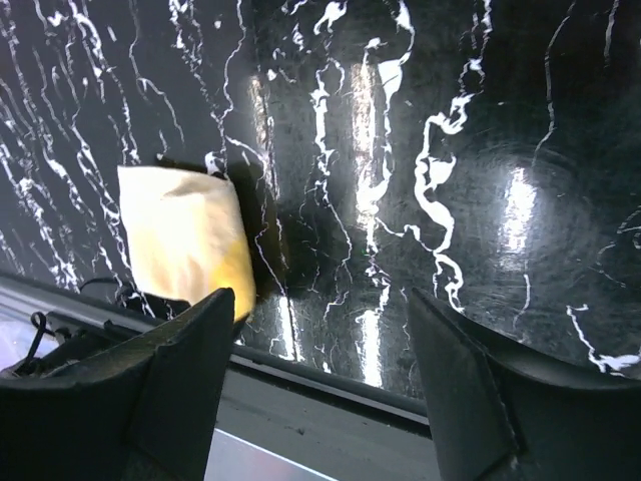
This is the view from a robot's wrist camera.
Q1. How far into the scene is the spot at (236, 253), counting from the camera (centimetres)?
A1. Approximately 30.9 cm.

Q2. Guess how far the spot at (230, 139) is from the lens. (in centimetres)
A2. About 29.2 cm.

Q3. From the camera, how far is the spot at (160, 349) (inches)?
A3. 3.4 in or so.

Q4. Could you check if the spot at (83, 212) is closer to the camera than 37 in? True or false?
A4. True.

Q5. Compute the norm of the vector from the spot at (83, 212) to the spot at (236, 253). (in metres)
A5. About 0.229 m apart.

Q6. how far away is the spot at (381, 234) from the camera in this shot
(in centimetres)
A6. Around 27.2 cm.

